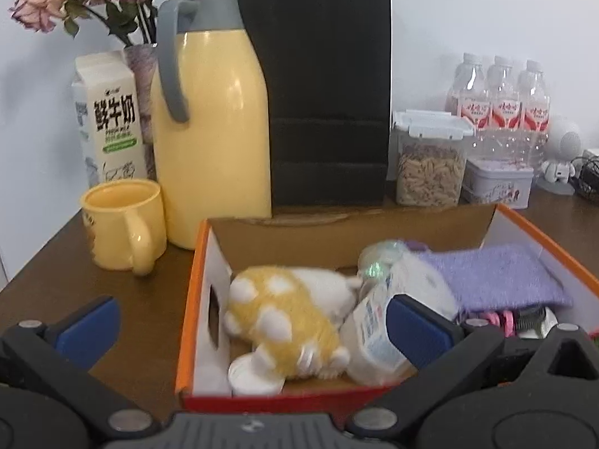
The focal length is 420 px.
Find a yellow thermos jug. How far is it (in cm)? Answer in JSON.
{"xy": [207, 124], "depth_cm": 43.3}
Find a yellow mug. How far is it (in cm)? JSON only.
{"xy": [126, 225], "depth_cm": 41.2}
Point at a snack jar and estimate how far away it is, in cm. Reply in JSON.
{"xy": [431, 163], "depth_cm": 54.7}
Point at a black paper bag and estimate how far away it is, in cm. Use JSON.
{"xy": [324, 90], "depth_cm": 55.1}
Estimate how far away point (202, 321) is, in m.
0.28
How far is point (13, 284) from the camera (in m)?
0.42
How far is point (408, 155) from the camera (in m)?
0.56
